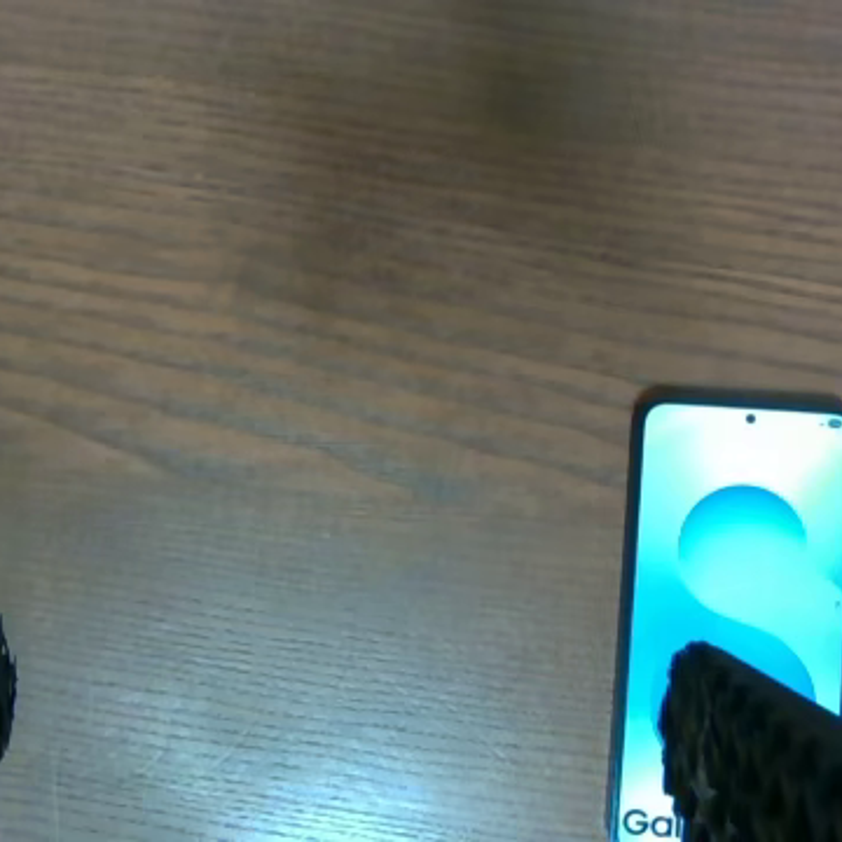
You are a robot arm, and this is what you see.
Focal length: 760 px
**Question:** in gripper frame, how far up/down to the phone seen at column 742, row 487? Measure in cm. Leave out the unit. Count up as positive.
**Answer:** -6.1

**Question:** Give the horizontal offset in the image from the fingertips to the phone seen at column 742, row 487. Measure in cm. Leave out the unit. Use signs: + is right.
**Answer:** +13.9

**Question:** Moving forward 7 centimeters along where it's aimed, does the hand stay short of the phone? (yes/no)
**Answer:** Yes

